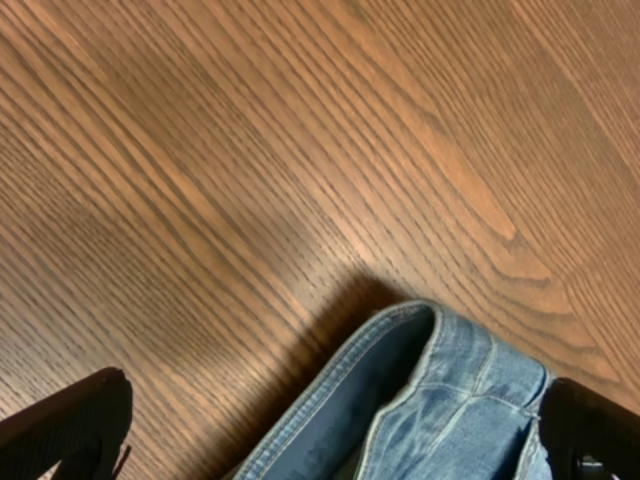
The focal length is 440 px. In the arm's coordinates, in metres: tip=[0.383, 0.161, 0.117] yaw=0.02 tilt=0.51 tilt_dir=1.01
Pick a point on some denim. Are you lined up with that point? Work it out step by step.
Denim: at (415, 408)
Going straight down, the gripper lands at: (261, 298)
Error right in the image ≈ 0.067 m
Error up in the image ≈ -0.048 m
Image right, in the arm's axes = (cos(yaw), sin(yaw)) = (cos(0.02), sin(0.02)) = (1.000, 0.020)
Image up, in the arm's axes = (-sin(yaw), cos(yaw)) = (-0.020, 1.000)
Move = error right × image right + error up × image up = 0.067 × (1.000, 0.020) + (-0.048) × (-0.020, 1.000) = (0.068, -0.047) m
New position = tip + move = (0.383, 0.161) + (0.068, -0.047) = (0.451, 0.114) m
Distance to move = √(0.068² + (-0.047)²) = 0.083 m
Lined up (within 0.02 m)? 0.083 ≥ 0.02, so no
